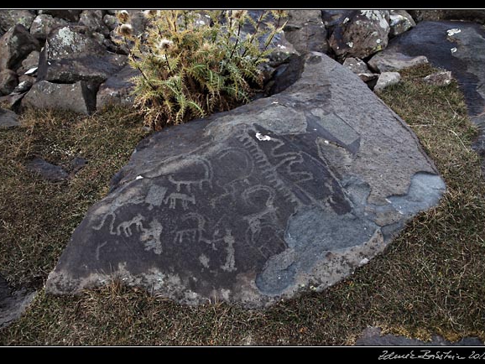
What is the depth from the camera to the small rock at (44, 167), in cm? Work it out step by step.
Opposite edges: (25, 161), (67, 179)
Actual span across the line of sight ≈ 38.7 cm
Span in pixels = √((67 - 25)² + (179 - 161)²) = 46 px
Focal length ≈ 430 px
Depth = focal length · actual span / span in pixels = 430 · 38.7 / 46 = 361.8 cm
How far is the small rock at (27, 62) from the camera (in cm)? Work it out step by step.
Opposite edges: (18, 74), (40, 53)
Actual span across the line of sight ≈ 37.3 cm
Span in pixels = √((40 - 18)² + (74 - 53)²) = 30 px
Depth = focal length · actual span / span in pixels = 430 · 37.3 / 30 = 534.6 cm
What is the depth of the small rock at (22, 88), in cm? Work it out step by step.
Opposite edges: (11, 92), (33, 82)
Actual span across the line of sight ≈ 27.5 cm
Span in pixels = √((33 - 11)² + (92 - 82)²) = 24 px
Depth = focal length · actual span / span in pixels = 430 · 27.5 / 24 = 492.7 cm
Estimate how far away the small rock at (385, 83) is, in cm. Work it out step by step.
Opposite edges: (373, 89), (401, 76)
Actual span across the line of sight ≈ 33.0 cm
Span in pixels = √((401 - 373)² + (89 - 76)²) = 31 px
Depth = focal length · actual span / span in pixels = 430 · 33.0 / 31 = 457.7 cm
